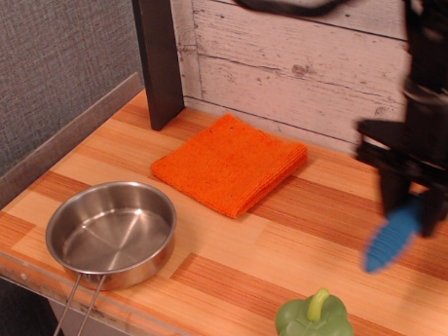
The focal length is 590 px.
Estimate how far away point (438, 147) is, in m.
0.36
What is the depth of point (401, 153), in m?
0.39
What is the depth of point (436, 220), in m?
0.39
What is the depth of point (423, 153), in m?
0.37
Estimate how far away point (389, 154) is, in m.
0.39
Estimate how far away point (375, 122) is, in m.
0.40
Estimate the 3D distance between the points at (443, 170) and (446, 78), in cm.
6.8
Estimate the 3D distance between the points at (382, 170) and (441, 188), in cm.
4.2
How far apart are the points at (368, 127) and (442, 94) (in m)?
0.07
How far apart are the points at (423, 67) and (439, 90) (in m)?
0.02
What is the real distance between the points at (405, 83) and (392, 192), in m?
0.08
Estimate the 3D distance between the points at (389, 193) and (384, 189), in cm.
0.4
